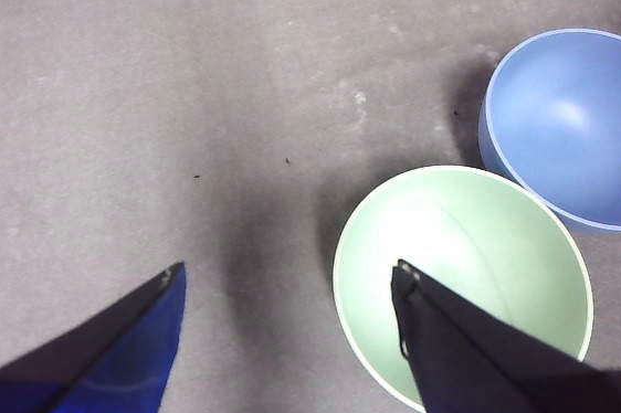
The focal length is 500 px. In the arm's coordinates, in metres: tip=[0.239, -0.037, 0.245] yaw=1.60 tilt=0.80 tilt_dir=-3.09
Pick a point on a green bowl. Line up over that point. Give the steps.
Green bowl: pixel (464, 224)
Spot straight below the gripper: (299, 363)
Offset right in the image: about 0.118 m
Offset up in the image: about 0.089 m
Image right, in the arm's axes = (cos(yaw), sin(yaw)) = (cos(1.60), sin(1.60)) = (-0.029, 1.000)
Image up, in the arm's axes = (-sin(yaw), cos(yaw)) = (-1.000, -0.029)
Move = offset right * image right + offset up * image up = 0.118 * (-0.029, 1.000) + 0.089 * (-1.000, -0.029) = (-0.092, 0.115) m
Goal = tip + move = (0.239, -0.037) + (-0.092, 0.115) = (0.147, 0.078) m
Distance to move = sqrt((-0.092)^2 + 0.115^2) = 0.147 m
Lined up before the move (within 0.02 m)? 0.147 >= 0.02, so no
